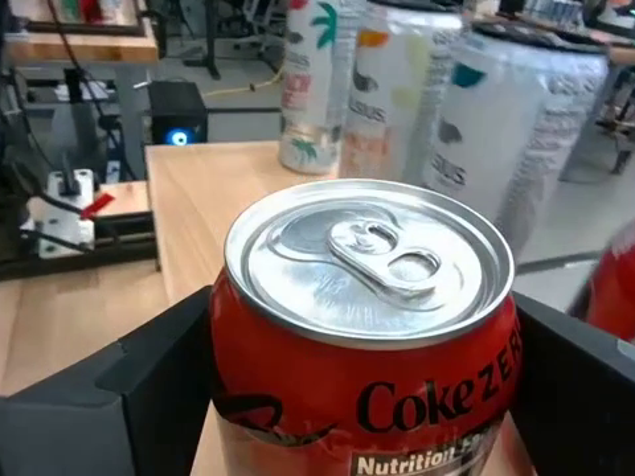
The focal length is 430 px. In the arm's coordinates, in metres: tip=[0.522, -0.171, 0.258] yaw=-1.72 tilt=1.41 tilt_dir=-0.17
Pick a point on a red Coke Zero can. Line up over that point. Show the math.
Red Coke Zero can: at (363, 345)
Where the gripper would land: (362, 306)
Gap right in the image ≈ -0.007 m
Gap up in the image ≈ -0.037 m
Image right, in the arm's axes = (cos(yaw), sin(yaw)) = (cos(-1.72), sin(-1.72)) = (-0.149, -0.989)
Image up, in the arm's axes = (-sin(yaw), cos(yaw)) = (0.989, -0.149)
Move = gap right × image right + gap up × image up = -0.007 × (-0.149, -0.989) + (-0.037) × (0.989, -0.149) = (-0.036, 0.012) m
Target = tip + move = (0.522, -0.171) + (-0.036, 0.012) = (0.486, -0.159) m
Distance to move = √((-0.036)² + 0.012²) = 0.038 m
Lined up to begin with (within 0.02 m)? 0.038 ≥ 0.02, so no
